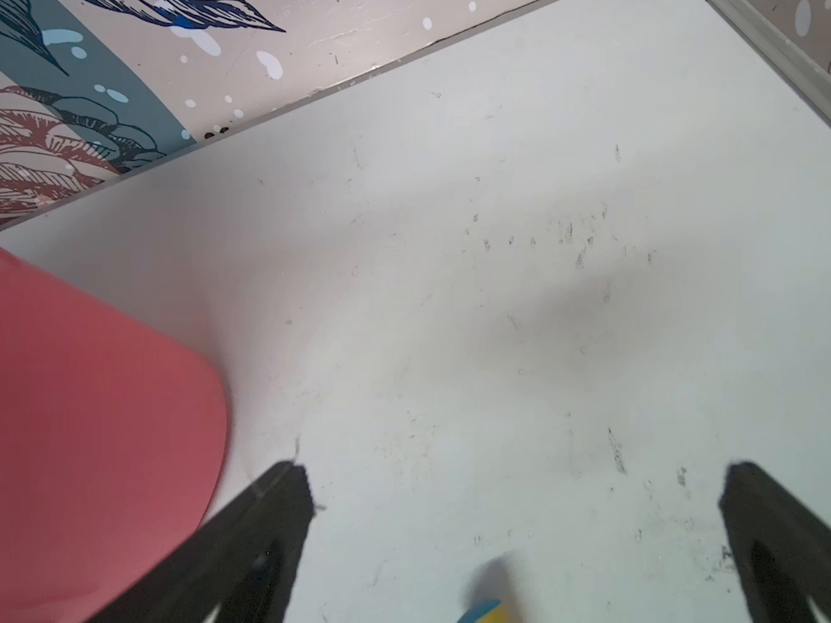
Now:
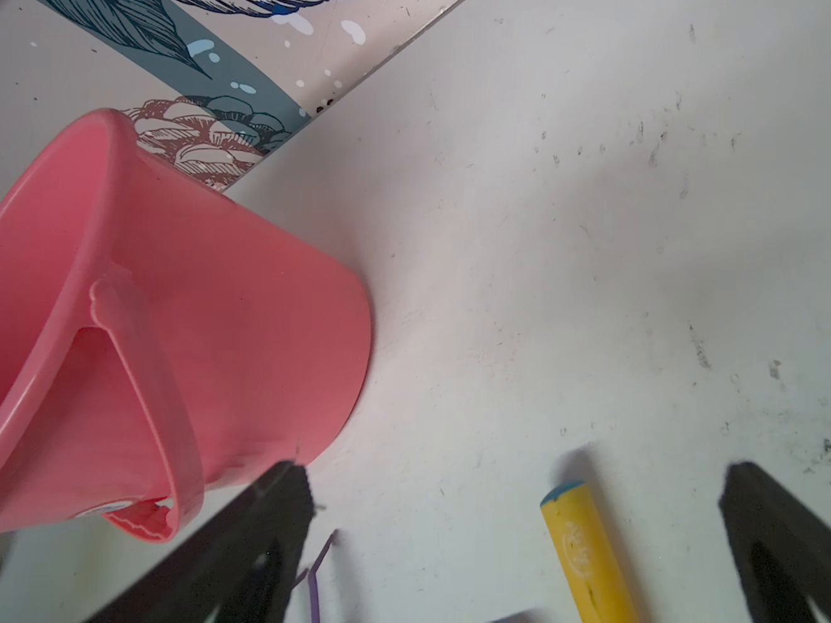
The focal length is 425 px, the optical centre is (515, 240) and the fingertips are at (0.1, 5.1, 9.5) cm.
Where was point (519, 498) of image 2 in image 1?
[423, 622]
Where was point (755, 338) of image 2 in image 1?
[665, 444]
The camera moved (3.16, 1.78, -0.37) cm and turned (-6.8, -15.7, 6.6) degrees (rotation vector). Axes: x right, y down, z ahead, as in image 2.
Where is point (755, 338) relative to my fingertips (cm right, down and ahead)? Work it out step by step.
In image 1: (665, 444)
Lens distortion: small
Without the rotation = (665, 444) rotated by (6.8, 15.7, -6.6) degrees = (825, 384)
Parallax in x = 825 − 755 = 70 px
Pixels from centre = 825 − 515 = 310 px
Depth = (focal length × move right − pixels from centre × move ahead) / parallax = (425 × 3.16 − 310 × (-0.37)) / 70 = (1343 − (-114.7)) / 70 = 1457.7 / 70 = 20.8 cm
Right of the camera ≈ 11.7 cm
Down from the camera ≈ 4.5 cm
From the fingertips = (right, down, depth) − fingertips = (11.7, 4.5, 20.8) − (0.1, 5.1, 9.5) = (11.6, -0.6, 11.3) cm
If I closed now, would that point be between the fingertips? no
